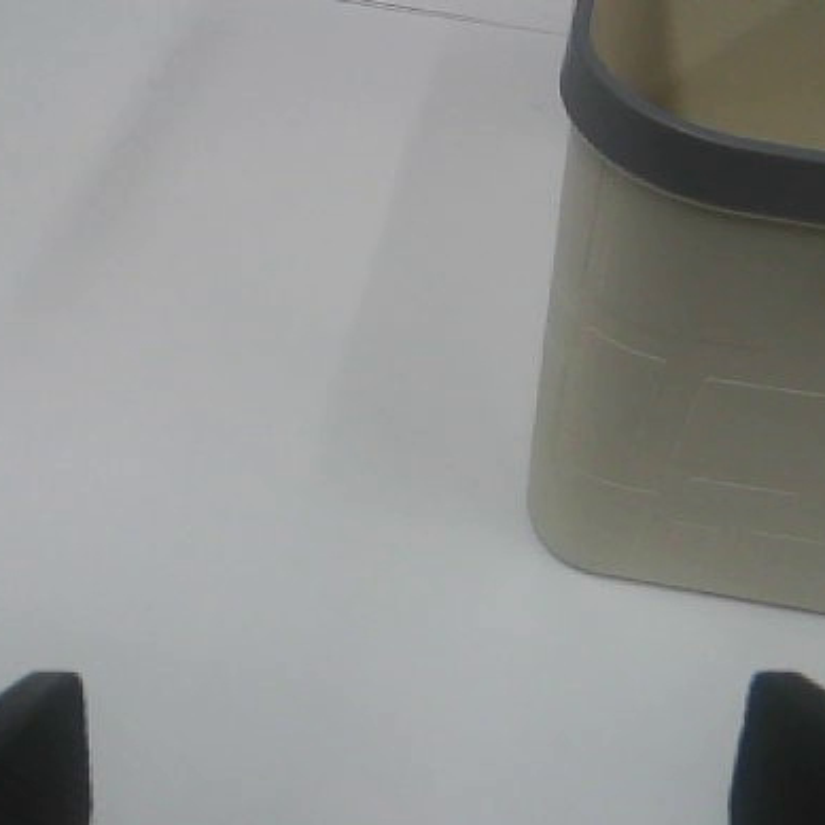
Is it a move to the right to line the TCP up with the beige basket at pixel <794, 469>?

Yes.

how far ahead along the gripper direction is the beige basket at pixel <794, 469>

22.6cm.

